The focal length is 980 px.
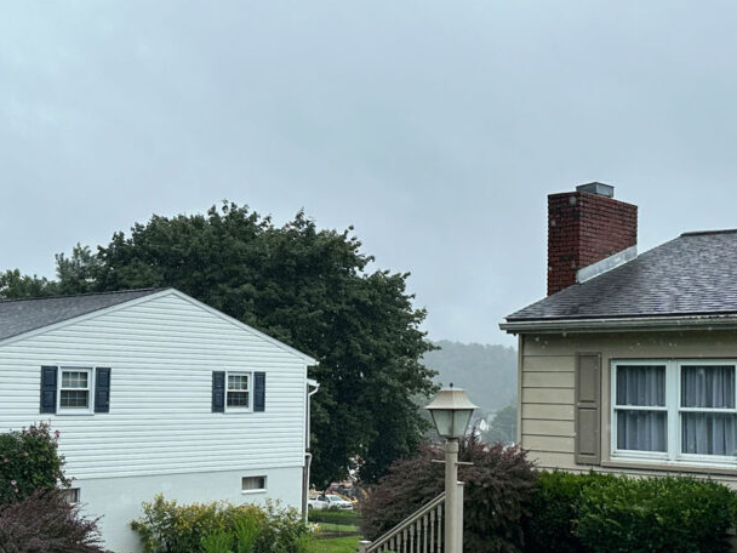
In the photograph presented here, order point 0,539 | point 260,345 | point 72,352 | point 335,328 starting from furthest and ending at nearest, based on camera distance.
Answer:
1. point 335,328
2. point 260,345
3. point 72,352
4. point 0,539

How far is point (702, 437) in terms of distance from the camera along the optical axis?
12.8 m

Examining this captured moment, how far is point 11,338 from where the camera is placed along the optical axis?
23348 mm

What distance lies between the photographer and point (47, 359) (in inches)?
954

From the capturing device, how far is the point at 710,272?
14.6m

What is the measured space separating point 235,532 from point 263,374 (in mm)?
6050

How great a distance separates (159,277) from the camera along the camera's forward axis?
137ft

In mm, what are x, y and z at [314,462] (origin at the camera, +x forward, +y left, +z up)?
(40597, 2251, -7776)

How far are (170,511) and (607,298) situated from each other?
15687mm

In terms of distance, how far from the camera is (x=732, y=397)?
41.3 ft

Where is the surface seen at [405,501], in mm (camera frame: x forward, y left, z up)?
(13834, -528, -3215)

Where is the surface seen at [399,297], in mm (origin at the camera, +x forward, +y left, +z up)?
(43122, -1365, -953)

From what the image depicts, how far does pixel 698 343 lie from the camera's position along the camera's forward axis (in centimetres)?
1288

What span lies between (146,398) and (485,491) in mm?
15380

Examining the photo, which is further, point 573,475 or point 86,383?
point 86,383

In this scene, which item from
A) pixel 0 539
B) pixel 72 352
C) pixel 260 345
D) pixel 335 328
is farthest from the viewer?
pixel 335 328

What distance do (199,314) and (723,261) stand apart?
16509 millimetres

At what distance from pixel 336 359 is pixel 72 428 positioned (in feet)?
58.5

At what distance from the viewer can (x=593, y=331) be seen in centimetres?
1377

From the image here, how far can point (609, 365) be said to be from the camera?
13.7 meters

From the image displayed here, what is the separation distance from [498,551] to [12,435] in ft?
46.3

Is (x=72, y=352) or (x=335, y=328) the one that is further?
(x=335, y=328)

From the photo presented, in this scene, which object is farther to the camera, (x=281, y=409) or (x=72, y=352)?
(x=281, y=409)
